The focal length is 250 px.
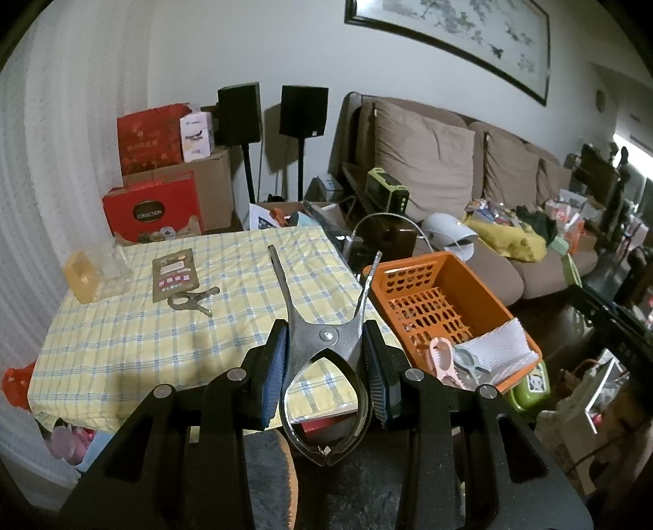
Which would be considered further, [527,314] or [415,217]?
[527,314]

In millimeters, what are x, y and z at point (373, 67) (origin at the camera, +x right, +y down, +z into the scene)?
(234, -925, 918)

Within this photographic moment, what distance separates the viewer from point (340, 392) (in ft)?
0.825

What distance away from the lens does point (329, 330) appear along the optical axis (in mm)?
109

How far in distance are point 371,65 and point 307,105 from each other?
1.441 feet

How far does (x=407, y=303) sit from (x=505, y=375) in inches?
10.60

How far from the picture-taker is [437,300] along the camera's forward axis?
0.522 metres

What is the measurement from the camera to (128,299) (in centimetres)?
32.9

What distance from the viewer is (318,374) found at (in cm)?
26.9

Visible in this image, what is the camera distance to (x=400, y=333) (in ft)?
1.201

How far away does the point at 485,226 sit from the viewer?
2.925 feet

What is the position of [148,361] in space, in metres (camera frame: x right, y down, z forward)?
(-0.228, 0.129, 0.249)

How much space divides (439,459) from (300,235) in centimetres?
47.2

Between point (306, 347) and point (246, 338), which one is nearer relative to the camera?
point (306, 347)

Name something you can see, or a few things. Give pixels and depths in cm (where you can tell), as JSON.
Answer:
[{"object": "large metal clip", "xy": [325, 326], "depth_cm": 11.0}, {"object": "yellow checked tablecloth", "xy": [135, 338], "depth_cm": 27.2}, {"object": "amber plastic box", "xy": [80, 277]}, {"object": "pink clip", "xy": [441, 359], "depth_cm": 37.3}, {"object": "brown card", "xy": [174, 275], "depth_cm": 38.1}, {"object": "grey clip", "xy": [469, 361], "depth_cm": 35.5}]

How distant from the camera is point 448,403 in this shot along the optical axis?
0.066 m

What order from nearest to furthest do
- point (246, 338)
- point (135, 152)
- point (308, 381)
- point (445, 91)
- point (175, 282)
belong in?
1. point (308, 381)
2. point (246, 338)
3. point (175, 282)
4. point (135, 152)
5. point (445, 91)

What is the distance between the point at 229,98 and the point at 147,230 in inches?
20.12
